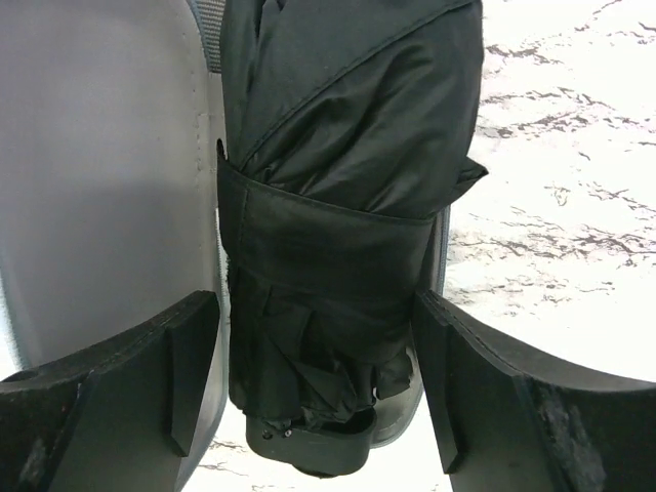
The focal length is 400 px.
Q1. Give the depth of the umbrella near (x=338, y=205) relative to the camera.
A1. around 111mm

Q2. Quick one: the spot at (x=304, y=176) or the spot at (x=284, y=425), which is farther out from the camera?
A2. the spot at (x=284, y=425)

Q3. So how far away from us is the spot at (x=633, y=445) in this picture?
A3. around 46mm

